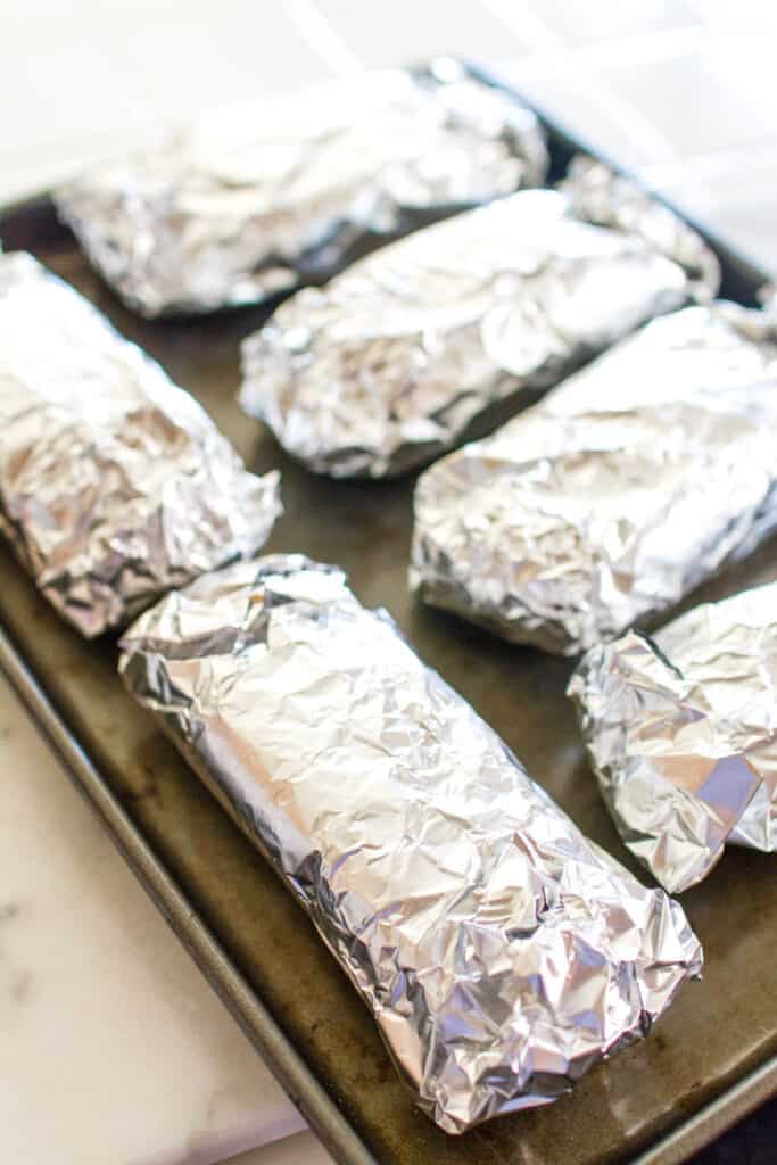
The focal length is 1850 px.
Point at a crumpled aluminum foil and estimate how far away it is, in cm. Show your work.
Pixel: (408, 835)
Opposite edges: (190, 588), (600, 1055)
Span in pixels = sqrt((600 - 190)^2 + (1055 - 588)^2) = 621 px
Real span ≈ 14.5 cm
Distance from the camera = focal length * real span / span in pixels = 1850 * 14.5 / 621 = 43.2 cm
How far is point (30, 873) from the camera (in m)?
0.476
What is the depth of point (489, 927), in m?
0.416
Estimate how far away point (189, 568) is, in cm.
51.0
